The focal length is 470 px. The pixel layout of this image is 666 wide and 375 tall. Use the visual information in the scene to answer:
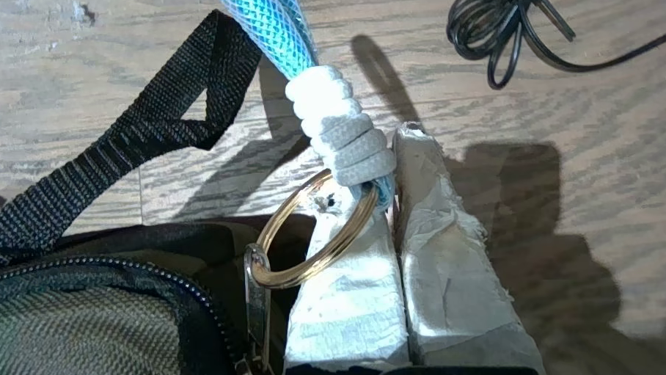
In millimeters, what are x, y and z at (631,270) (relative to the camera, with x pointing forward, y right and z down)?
(245, 156, 43)

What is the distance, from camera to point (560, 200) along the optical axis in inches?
9.87

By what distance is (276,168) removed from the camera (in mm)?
272

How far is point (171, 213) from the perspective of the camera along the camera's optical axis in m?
0.279

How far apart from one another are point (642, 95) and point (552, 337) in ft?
0.449

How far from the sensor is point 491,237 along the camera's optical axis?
256 mm

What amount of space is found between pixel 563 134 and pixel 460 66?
0.066m

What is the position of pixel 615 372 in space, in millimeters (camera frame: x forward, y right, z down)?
(245, 147, 96)

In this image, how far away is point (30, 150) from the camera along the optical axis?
292 millimetres

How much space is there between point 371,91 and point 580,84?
0.112 meters

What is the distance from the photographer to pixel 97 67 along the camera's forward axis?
0.287 meters

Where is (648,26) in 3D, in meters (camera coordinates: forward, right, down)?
(0.244, 0.168, -0.086)

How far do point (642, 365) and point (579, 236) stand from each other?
0.072 meters

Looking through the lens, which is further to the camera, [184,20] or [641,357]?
[184,20]

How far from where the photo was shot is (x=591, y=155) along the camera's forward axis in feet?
0.815

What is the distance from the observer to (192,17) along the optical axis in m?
0.279

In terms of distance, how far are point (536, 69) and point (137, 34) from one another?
232 mm

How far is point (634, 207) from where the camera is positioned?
24.5cm

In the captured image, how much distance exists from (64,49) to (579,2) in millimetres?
301
